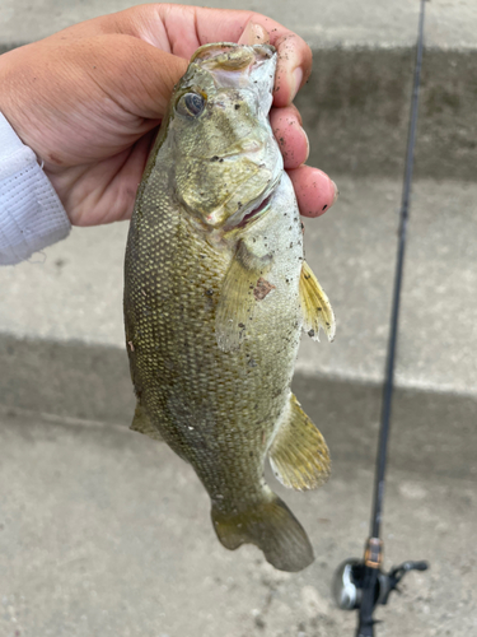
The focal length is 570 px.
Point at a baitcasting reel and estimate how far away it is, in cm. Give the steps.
Position in the image: (356, 582)
Opposite edges: (333, 590), (428, 567)
Size in the image = sqrt((428 - 333)^2 + (590 - 567)^2) = 98 px
Actual size ≈ 9.5 cm
Depth = focal length * actual size / size in the image = 570 * 9.5 / 98 = 55.3 cm
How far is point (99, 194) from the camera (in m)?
0.561
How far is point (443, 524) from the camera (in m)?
0.662
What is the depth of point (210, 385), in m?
0.400
